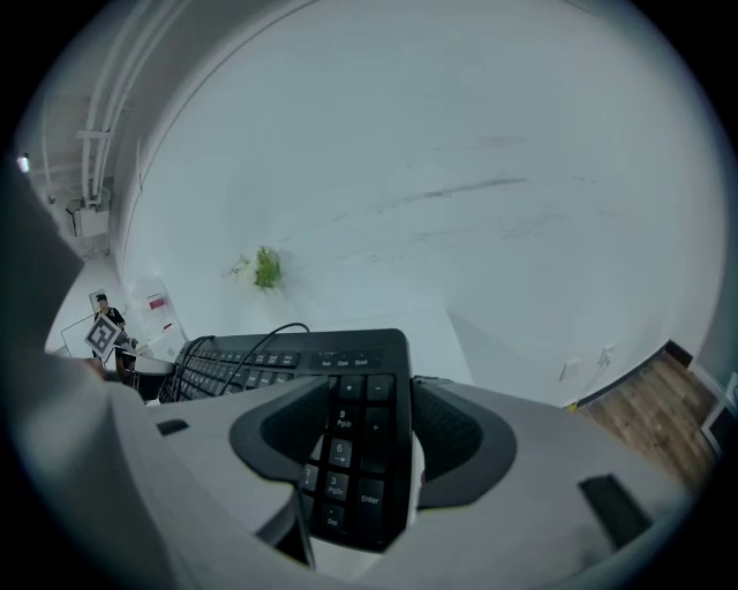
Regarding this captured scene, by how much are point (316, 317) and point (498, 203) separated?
64.7 cm

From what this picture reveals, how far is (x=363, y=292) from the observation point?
51.8cm

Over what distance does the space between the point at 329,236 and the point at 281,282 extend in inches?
9.65

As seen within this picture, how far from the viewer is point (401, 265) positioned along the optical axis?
468 mm

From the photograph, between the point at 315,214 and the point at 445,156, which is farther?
the point at 315,214

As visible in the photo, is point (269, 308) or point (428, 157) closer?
point (428, 157)

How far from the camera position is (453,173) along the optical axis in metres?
0.360

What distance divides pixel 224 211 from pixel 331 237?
0.496 m

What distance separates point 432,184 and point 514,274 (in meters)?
0.332

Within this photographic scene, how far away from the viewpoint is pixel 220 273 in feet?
2.109

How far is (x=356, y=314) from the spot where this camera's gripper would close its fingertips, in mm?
444

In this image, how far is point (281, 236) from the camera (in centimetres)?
51.6

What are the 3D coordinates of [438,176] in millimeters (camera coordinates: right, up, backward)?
(173, 287, -371)

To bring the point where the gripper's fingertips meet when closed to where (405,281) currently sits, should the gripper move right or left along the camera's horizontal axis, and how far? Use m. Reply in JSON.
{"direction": "right", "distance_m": 0.107}

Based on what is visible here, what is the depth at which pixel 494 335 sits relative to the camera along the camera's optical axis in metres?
0.473

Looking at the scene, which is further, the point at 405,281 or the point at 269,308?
the point at 269,308

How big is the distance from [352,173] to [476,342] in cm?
62.2

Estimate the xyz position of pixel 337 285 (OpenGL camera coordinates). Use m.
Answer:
(-0.099, 0.020, -0.529)

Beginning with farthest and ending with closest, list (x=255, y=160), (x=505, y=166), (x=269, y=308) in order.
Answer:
(x=269, y=308) > (x=255, y=160) > (x=505, y=166)

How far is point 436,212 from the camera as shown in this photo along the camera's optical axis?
1.322 feet

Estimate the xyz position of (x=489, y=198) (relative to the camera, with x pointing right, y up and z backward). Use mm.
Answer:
(304, 236, -360)

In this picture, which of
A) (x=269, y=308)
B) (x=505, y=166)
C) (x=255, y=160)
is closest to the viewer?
(x=505, y=166)

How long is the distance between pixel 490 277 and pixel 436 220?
0.708 feet

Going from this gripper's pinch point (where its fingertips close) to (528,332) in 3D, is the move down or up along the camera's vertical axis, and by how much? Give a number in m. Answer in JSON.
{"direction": "down", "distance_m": 0.079}

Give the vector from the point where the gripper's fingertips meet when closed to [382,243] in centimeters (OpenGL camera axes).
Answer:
(4.2, 18.3, -35.3)

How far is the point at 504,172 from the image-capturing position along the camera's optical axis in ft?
1.069

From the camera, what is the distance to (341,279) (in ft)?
1.706
